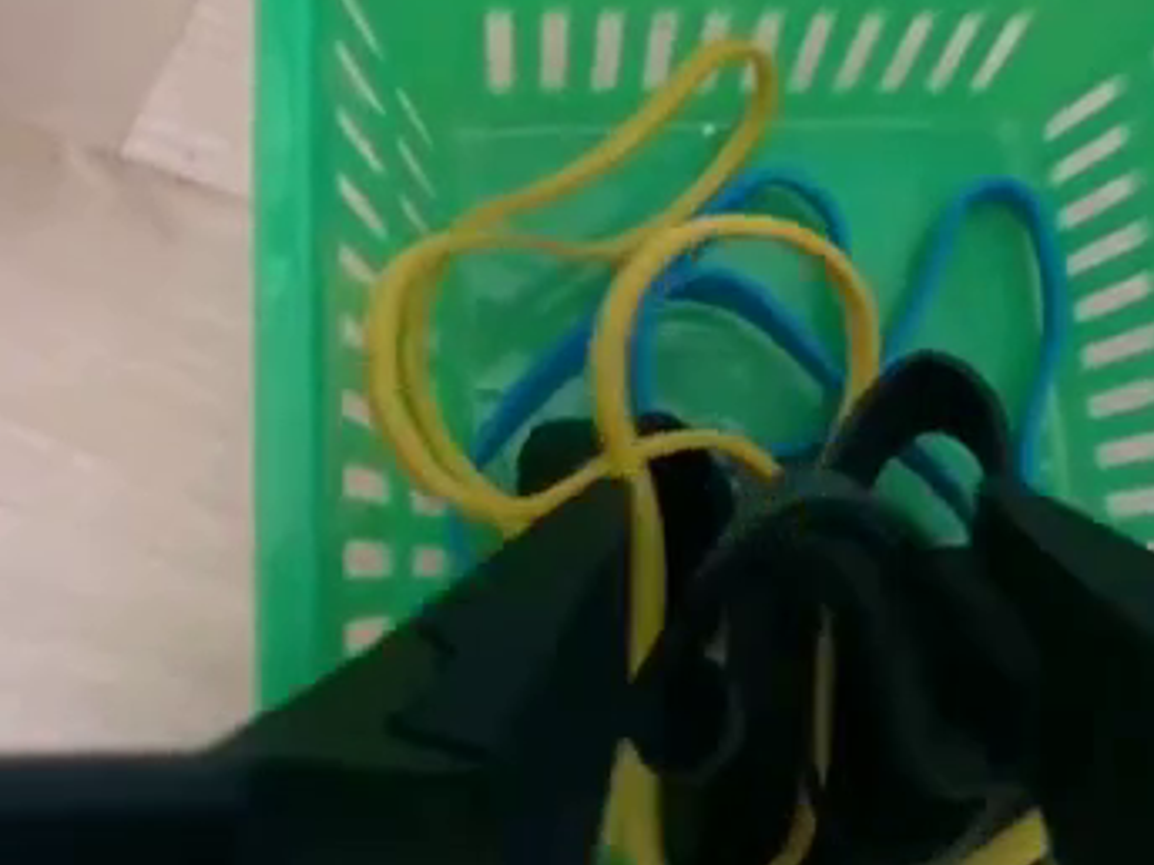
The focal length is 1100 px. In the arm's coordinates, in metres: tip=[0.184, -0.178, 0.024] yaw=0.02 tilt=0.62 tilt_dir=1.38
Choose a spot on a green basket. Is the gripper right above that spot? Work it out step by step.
Green basket: at (823, 249)
Where the gripper would land: (815, 530)
Gap right in the picture ≈ 0.006 m
Gap up in the picture ≈ 0.037 m
Picture right, in the arm's axes = (cos(yaw), sin(yaw)) = (cos(0.02), sin(0.02)) = (1.000, 0.020)
Picture up, in the arm's axes = (-sin(yaw), cos(yaw)) = (-0.020, 1.000)
Move = gap right × picture right + gap up × picture up = 0.006 × (1.000, 0.020) + 0.037 × (-0.020, 1.000) = (0.005, 0.037) m
Goal = tip + move = (0.184, -0.178) + (0.005, 0.037) = (0.189, -0.141) m
Distance to move = √(0.005² + 0.037²) = 0.037 m
Lined up (within 0.02 m)? 0.037 ≥ 0.02, so no
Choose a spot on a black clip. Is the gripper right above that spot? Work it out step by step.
Black clip: at (904, 430)
Where the gripper would land: (815, 530)
Gap right in the picture ≈ 0.014 m
Gap up in the picture ≈ 0.014 m
Picture right, in the arm's axes = (cos(yaw), sin(yaw)) = (cos(0.02), sin(0.02)) = (1.000, 0.020)
Picture up, in the arm's axes = (-sin(yaw), cos(yaw)) = (-0.020, 1.000)
Move = gap right × picture right + gap up × picture up = 0.014 × (1.000, 0.020) + 0.014 × (-0.020, 1.000) = (0.014, 0.014) m
Goal = tip + move = (0.184, -0.178) + (0.014, 0.014) = (0.198, -0.164) m
Distance to move = √(0.014² + 0.014²) = 0.01980 m
Lined up (within 0.02 m)? 0.01980 < 0.02, so yes
